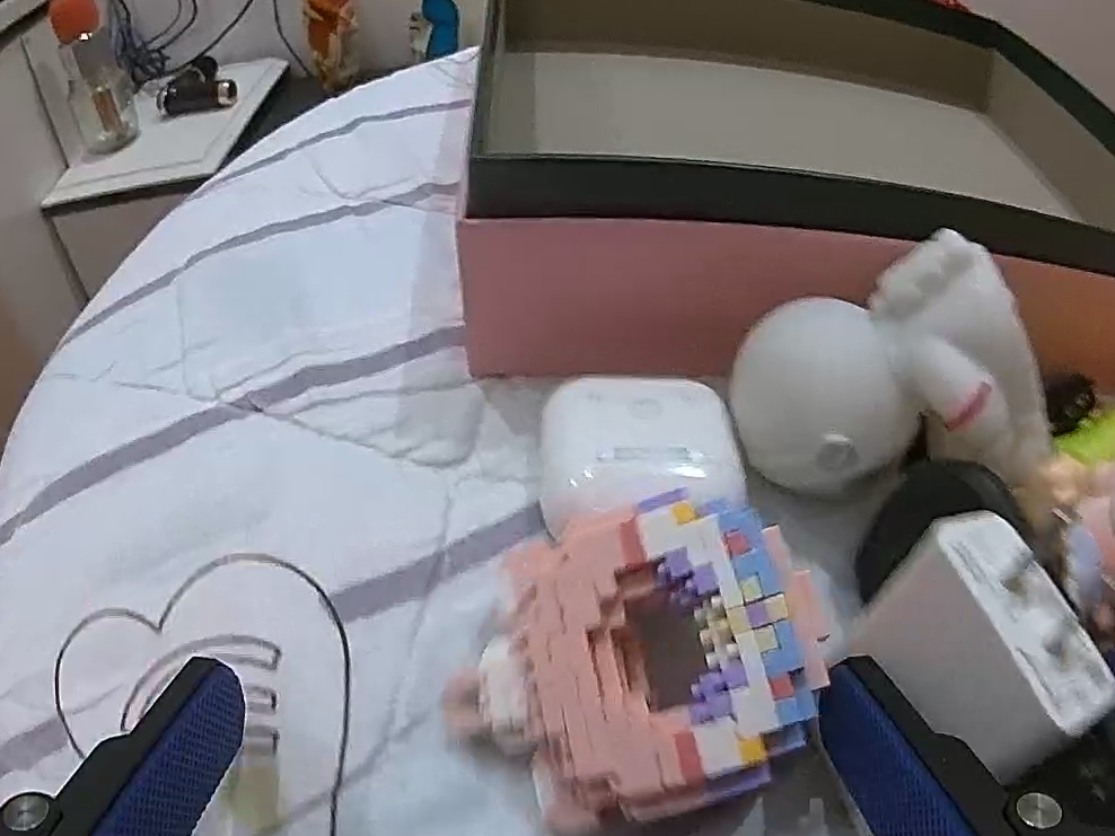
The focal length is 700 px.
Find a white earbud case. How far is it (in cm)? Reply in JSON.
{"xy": [639, 443], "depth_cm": 13.7}
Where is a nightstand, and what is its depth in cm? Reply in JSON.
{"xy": [170, 139], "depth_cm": 82.2}
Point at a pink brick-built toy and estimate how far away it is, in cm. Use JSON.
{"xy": [644, 680], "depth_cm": 10.5}
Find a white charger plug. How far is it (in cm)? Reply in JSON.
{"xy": [994, 658], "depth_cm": 8.2}
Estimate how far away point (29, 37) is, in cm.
65.0
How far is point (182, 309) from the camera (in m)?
0.18
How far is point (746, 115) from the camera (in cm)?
25.9
